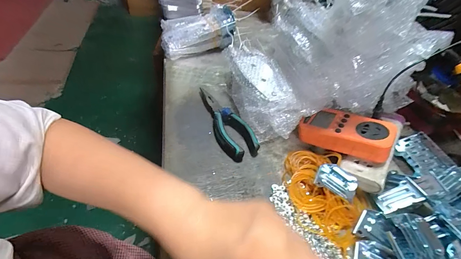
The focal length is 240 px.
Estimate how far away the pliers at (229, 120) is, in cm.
39.0
